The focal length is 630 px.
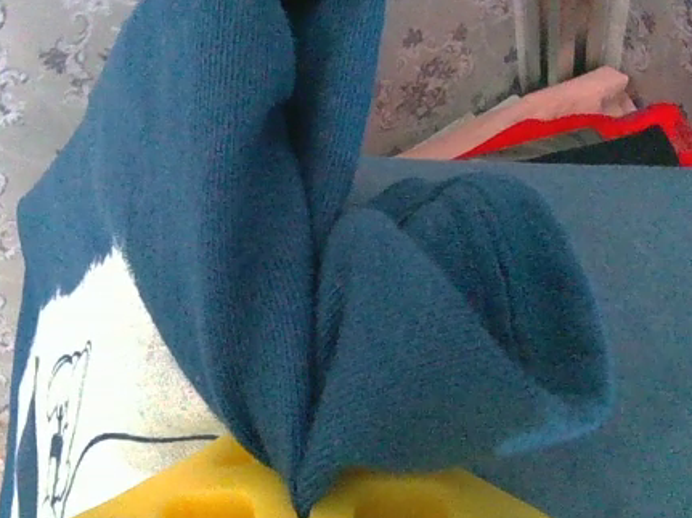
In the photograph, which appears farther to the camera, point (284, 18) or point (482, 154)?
point (482, 154)

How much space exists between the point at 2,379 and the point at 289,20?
1.247ft

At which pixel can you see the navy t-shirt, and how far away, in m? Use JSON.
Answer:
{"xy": [260, 190], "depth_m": 0.075}

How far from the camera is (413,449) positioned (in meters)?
0.072

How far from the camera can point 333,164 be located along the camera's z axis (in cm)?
7.8

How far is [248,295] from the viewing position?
74 mm

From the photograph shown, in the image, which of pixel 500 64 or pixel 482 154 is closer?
pixel 482 154

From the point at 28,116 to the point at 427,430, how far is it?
0.238m

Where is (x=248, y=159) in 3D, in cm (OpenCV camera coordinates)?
(-1.2, -1.2, 7.4)

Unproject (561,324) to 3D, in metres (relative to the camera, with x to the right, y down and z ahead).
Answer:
(0.028, 0.009, 0.086)

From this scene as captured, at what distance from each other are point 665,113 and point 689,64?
26 millimetres

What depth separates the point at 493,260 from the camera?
86mm

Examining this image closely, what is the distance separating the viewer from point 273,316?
73 millimetres

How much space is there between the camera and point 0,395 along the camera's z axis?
0.393m

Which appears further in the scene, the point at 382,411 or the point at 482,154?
the point at 482,154

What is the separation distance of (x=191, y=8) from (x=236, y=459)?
0.057 m

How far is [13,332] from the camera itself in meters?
0.349

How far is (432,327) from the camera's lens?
0.239 ft
